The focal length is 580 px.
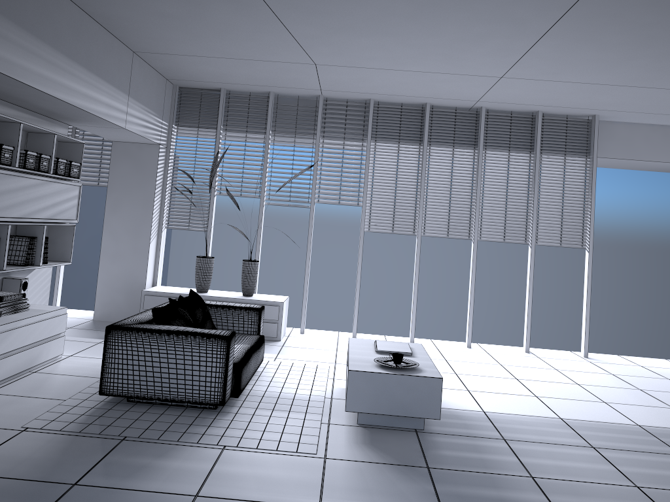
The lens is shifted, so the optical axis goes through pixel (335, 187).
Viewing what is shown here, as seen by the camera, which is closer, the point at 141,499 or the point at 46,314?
the point at 141,499

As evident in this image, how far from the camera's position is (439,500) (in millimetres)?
2962

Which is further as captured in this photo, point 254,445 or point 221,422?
point 221,422

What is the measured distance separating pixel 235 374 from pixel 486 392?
2.33m

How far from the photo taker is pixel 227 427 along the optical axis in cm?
375

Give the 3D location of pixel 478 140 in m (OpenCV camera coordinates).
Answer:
(1.85, -0.60, 7.44)

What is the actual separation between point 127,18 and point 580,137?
561 cm

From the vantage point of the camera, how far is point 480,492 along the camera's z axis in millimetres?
3092

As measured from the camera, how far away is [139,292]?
707 cm

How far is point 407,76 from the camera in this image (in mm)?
6255

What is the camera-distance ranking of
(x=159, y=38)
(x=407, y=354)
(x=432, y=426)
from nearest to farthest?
1. (x=432, y=426)
2. (x=407, y=354)
3. (x=159, y=38)

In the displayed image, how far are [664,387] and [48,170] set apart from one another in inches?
251

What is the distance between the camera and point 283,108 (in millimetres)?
7589

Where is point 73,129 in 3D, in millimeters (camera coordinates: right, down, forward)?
(-3421, -758, 7546)

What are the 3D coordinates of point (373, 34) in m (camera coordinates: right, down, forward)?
(0.33, -1.33, 5.02)

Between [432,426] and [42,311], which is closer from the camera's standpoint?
[432,426]

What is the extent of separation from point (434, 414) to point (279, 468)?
122 centimetres

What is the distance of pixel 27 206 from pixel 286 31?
2685 millimetres

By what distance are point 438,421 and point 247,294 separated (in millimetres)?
3284

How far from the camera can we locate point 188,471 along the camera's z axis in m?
3.07

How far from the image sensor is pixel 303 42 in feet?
17.6

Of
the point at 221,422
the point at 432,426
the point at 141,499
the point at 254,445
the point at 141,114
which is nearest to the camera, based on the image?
the point at 141,499

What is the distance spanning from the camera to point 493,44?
16.5 feet
